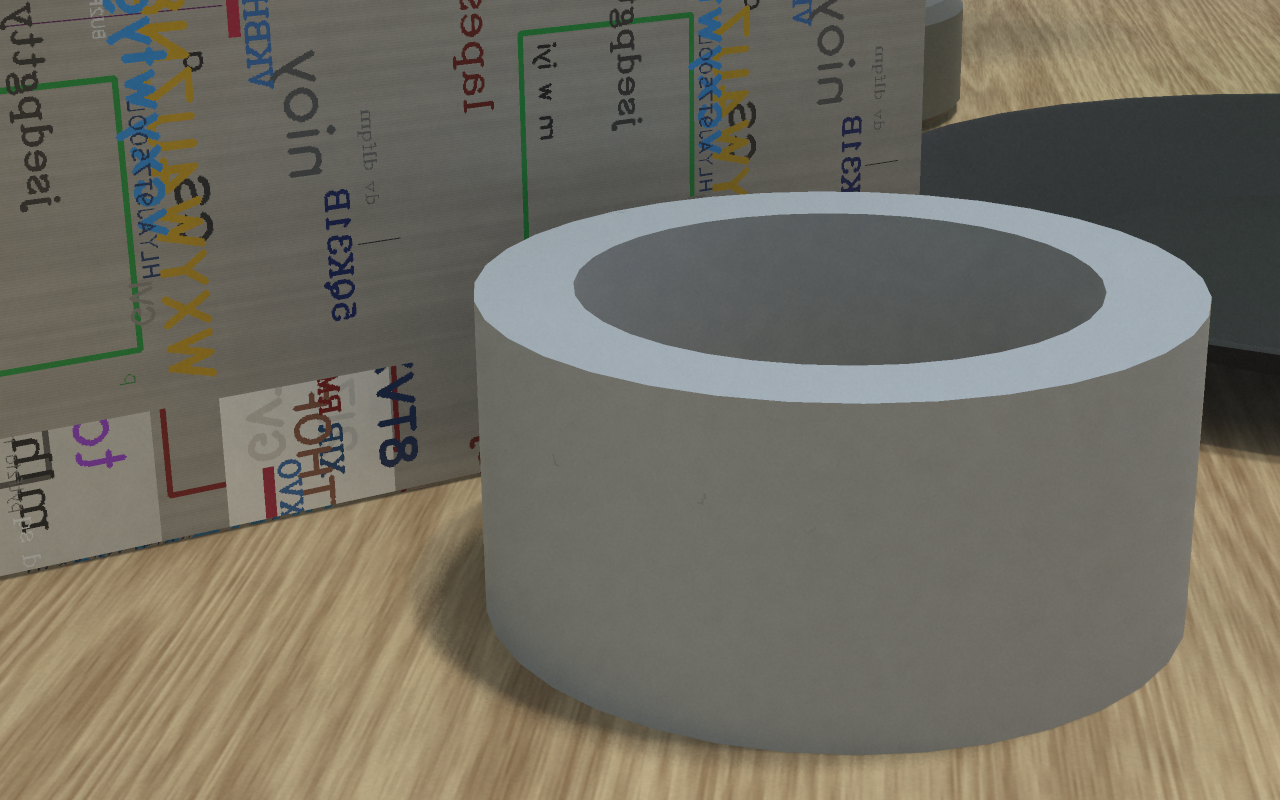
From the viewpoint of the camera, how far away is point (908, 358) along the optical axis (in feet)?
1.142

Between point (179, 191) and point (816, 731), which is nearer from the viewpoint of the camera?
point (816, 731)

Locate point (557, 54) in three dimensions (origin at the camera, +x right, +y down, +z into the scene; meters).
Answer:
(-0.014, -0.057, 0.351)

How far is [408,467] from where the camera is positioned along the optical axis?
0.359 meters

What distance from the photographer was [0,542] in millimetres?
327

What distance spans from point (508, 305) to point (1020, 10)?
0.554 meters

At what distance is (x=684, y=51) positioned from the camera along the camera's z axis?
36.3 centimetres

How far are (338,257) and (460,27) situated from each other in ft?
0.136

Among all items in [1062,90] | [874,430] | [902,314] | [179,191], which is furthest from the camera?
[1062,90]

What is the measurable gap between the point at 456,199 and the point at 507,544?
0.246 ft

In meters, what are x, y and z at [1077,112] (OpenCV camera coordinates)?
(0.113, -0.074, 0.552)

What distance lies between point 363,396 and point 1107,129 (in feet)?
0.869

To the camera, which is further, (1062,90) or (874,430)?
(1062,90)

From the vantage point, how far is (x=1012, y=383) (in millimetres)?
264

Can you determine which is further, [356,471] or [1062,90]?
[1062,90]

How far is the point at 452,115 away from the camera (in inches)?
13.57

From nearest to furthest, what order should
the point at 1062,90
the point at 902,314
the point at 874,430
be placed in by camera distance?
1. the point at 874,430
2. the point at 902,314
3. the point at 1062,90

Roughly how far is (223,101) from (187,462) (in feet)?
0.189

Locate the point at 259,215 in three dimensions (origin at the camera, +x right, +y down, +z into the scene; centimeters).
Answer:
(-5.9, -2.9, 33.3)

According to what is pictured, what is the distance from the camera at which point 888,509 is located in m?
0.263

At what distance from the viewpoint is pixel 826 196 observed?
0.353m

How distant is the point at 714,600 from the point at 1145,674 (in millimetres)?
64

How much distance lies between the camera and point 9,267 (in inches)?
12.42
